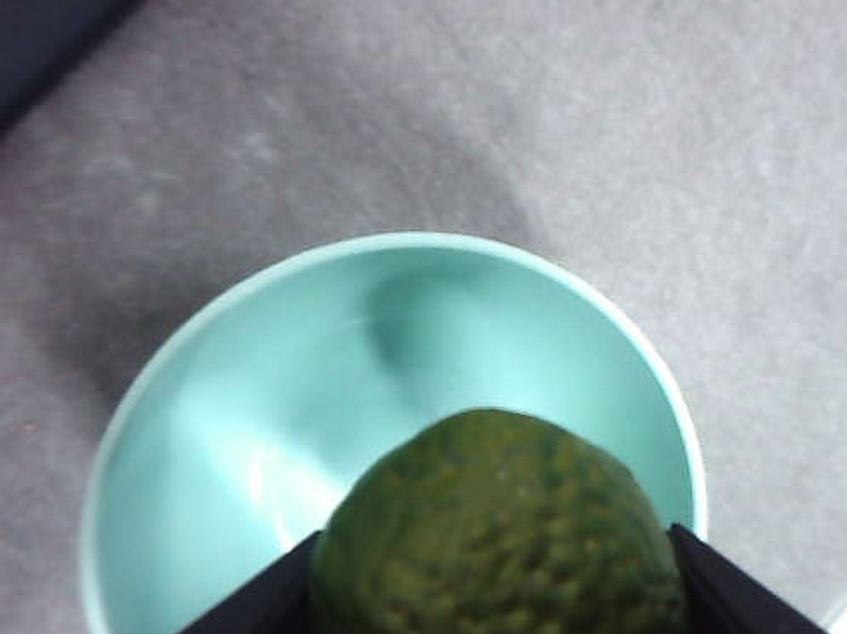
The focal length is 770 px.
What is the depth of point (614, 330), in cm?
16.9
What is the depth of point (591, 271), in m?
0.210
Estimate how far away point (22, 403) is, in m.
0.185
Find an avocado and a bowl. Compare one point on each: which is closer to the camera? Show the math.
Avocado: at (499, 602), depth: about 8.4 cm
Bowl: at (363, 339), depth: about 19.2 cm
Comparison: 8.4 < 19.2
Closer to the camera: avocado
